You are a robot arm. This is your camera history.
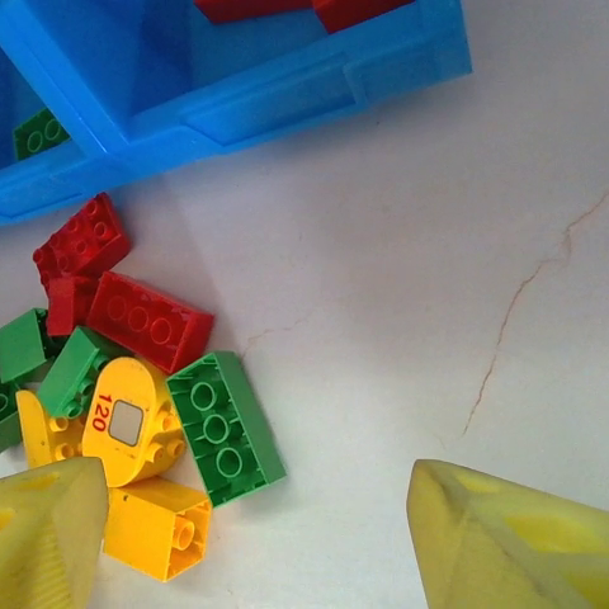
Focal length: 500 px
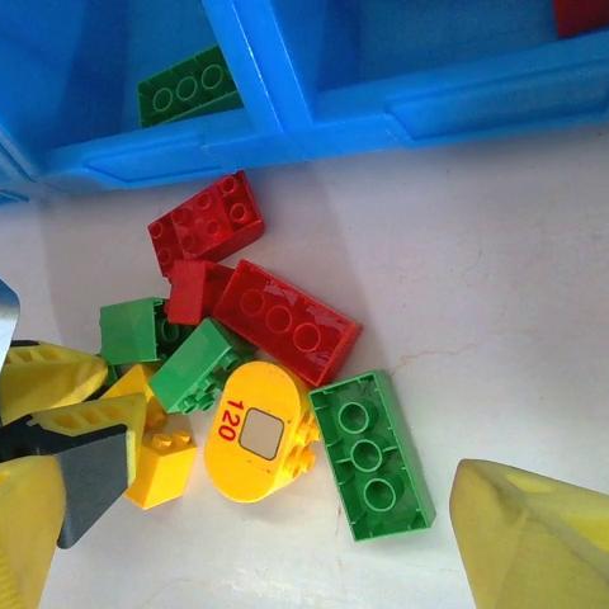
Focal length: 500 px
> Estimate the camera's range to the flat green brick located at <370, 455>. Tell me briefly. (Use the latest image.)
Somewhere near 8.3 inches.
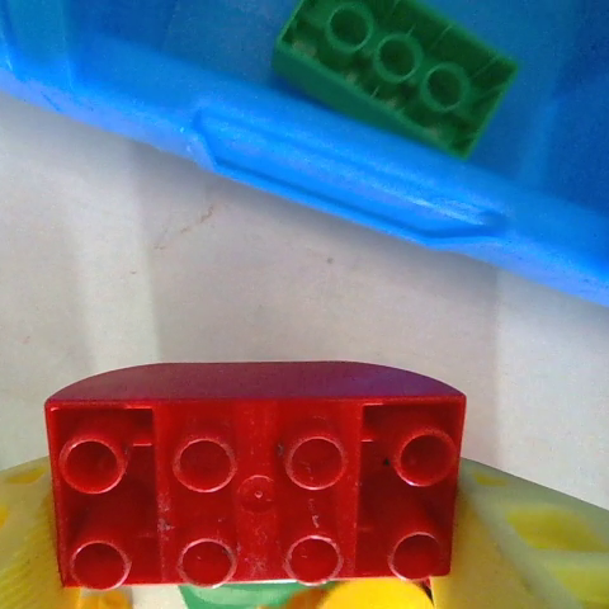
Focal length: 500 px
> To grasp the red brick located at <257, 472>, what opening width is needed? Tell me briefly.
Around 1.4 inches, I'd say.
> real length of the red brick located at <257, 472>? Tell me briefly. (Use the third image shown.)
2.4 inches end to end.
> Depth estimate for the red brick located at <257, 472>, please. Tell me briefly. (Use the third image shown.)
Roughly 2.9 inches.
